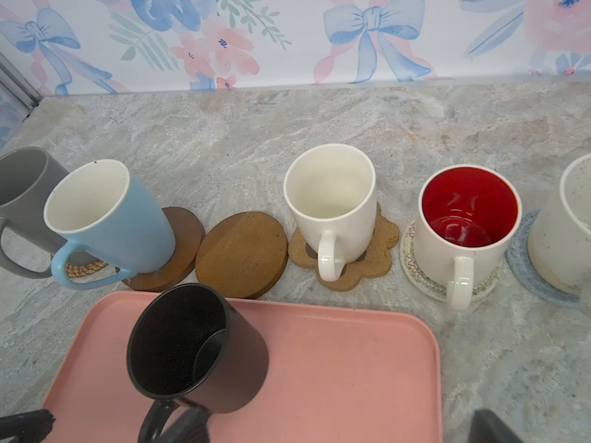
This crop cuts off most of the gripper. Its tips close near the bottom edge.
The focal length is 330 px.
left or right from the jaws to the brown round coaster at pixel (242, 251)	left
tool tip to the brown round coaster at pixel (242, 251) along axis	10.9 inches
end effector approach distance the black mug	7.3 inches
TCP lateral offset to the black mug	left by 5.3 inches
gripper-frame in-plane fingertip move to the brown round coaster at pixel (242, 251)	left by 4.1 inches; down by 3.9 inches
